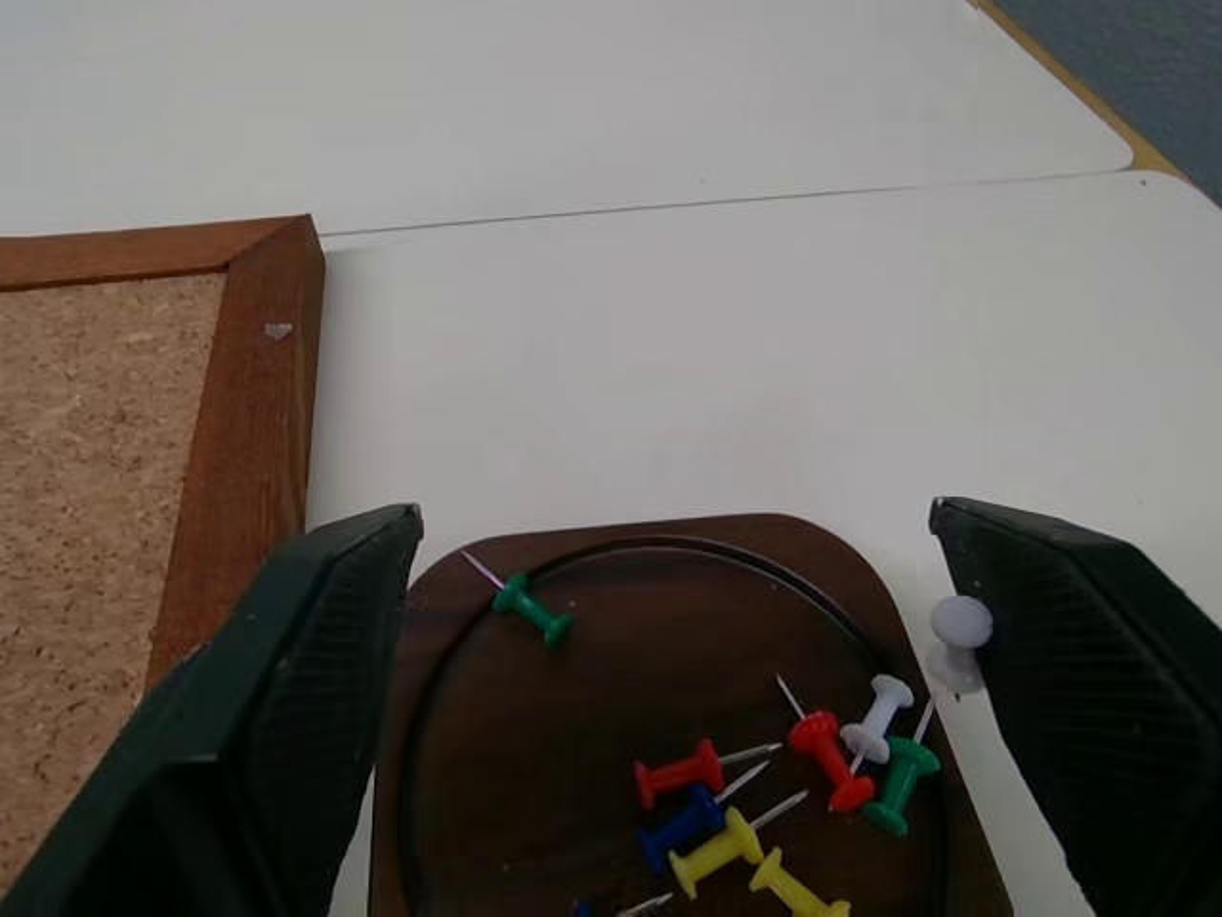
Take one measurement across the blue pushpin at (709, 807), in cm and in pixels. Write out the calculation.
Actual size ≈ 2.6 cm
Opposite edges: (645, 853), (760, 771)
Size in the image = √((760 − 645)² + (853 − 771)²) = 141 px
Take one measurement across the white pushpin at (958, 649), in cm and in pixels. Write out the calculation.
Actual size ≈ 1.2 cm
Opposite edges: (955, 694), (963, 597)
Size in the image = √((963 − 955)² + (694 − 597)²) = 97 px
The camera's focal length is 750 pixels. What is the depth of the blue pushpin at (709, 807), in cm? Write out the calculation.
Depth = focal length × actual size ÷ size in the image = 750 × 2.6 ÷ 141 = 13.8 cm
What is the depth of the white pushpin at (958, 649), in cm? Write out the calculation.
Depth = focal length × actual size ÷ size in the image = 750 × 1.2 ÷ 97 = 9.3 cm
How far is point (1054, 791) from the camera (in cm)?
7.3
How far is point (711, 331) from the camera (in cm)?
20.9
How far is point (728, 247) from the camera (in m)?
0.23
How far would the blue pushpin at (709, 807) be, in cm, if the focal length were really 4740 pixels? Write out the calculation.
Depth = focal length × actual size ÷ size in the image = 4740 × 2.6 ÷ 141 = 87.4 cm
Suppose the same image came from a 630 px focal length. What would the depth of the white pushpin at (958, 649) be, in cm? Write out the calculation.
Depth = focal length × actual size ÷ size in the image = 630 × 1.2 ÷ 97 = 7.8 cm
